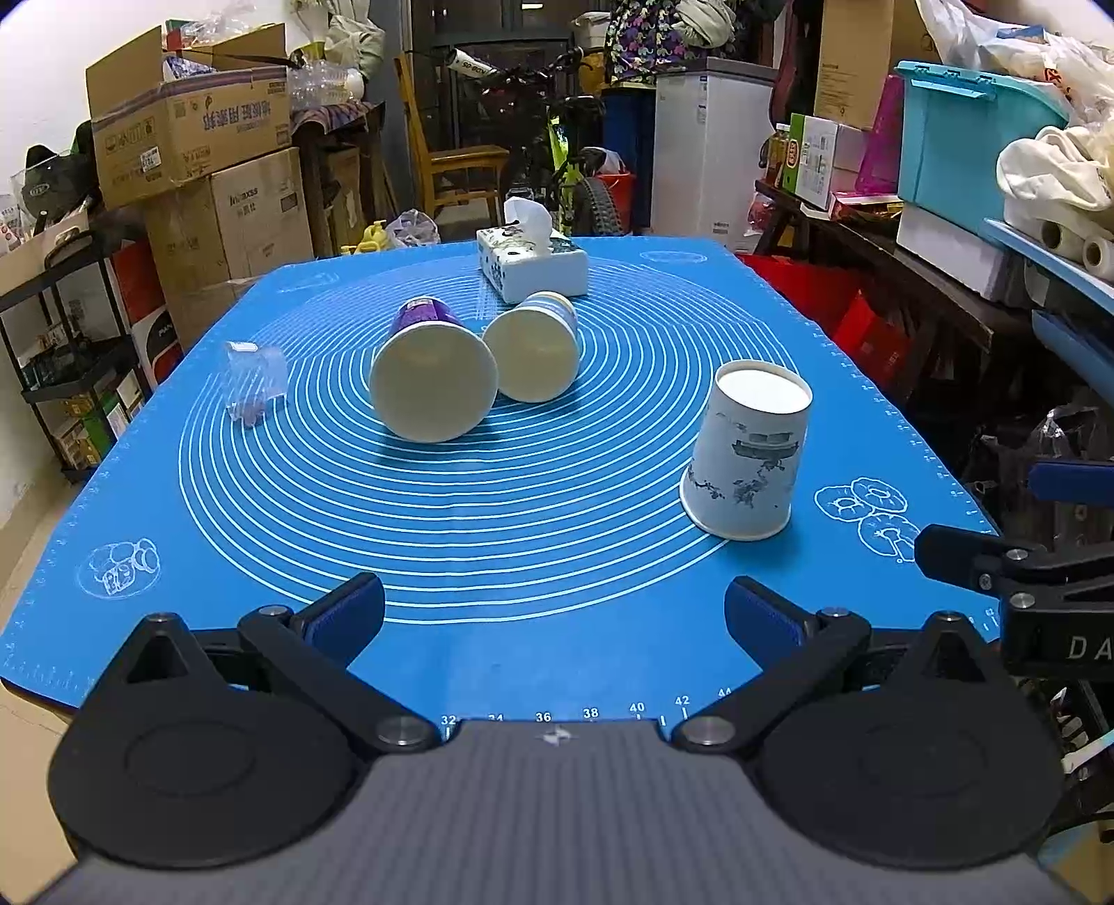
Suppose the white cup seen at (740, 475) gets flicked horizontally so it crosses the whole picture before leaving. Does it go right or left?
left
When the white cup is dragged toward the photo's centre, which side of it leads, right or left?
left
